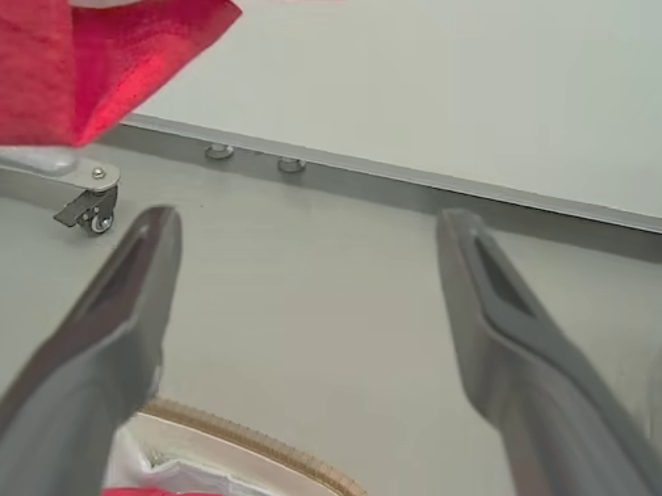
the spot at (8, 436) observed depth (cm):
7
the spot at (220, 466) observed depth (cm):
44
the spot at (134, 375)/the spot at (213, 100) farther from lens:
spot at (213, 100)
